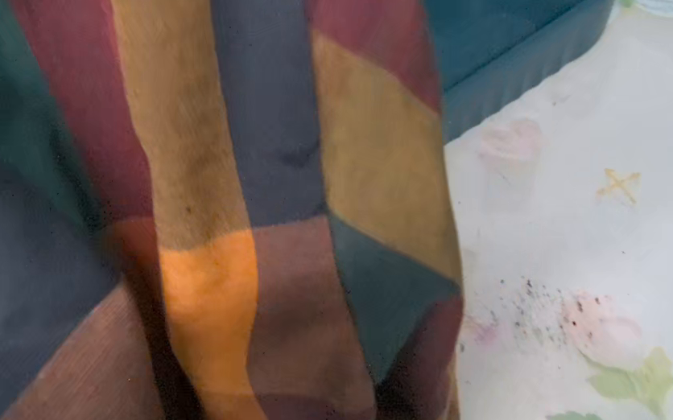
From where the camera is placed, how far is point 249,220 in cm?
11.2

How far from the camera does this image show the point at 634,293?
0.359 meters

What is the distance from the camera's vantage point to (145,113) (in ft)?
0.328

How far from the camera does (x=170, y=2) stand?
0.092m

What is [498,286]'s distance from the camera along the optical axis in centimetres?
37.2

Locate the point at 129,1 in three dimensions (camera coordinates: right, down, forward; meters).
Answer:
(-0.038, -0.035, 0.093)

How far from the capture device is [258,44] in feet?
0.331

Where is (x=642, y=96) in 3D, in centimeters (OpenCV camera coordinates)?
(19.4, -7.0, 41.8)

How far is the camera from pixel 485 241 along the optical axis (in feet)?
1.276

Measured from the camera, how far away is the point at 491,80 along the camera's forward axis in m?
0.385

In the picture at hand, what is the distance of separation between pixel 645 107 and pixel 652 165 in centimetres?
4.2

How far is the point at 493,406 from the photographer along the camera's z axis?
1.116ft

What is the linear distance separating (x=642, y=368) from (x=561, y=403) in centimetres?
4.4

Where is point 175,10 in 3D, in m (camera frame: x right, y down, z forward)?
(-0.029, -0.033, 0.093)
